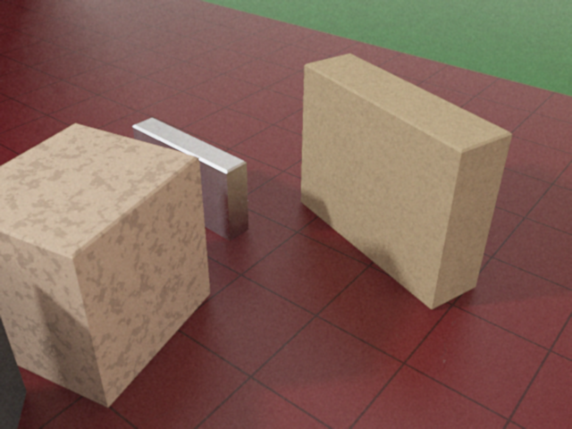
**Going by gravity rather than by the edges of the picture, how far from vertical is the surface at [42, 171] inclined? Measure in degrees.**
90

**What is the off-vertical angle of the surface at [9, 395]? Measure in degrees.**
0

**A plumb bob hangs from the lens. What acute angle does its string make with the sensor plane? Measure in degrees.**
35

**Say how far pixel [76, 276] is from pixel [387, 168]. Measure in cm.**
12.6

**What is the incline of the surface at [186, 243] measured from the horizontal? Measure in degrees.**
90

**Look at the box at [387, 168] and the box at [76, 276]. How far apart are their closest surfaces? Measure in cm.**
7.0

